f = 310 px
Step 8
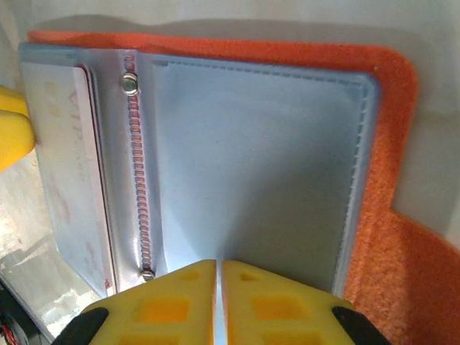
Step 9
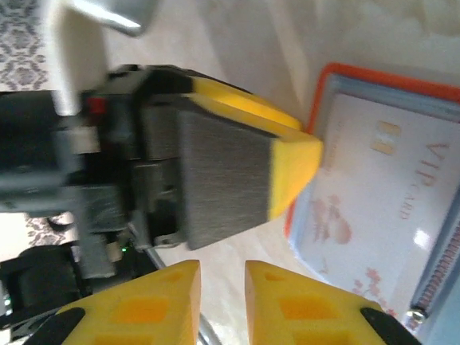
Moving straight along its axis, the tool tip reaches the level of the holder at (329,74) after 77 mm.
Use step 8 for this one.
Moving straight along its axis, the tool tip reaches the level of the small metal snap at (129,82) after 24 mm.
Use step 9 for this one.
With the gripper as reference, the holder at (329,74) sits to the right.
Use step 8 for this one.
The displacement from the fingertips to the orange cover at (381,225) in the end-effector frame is 32 mm right, 32 mm up and 18 mm back.
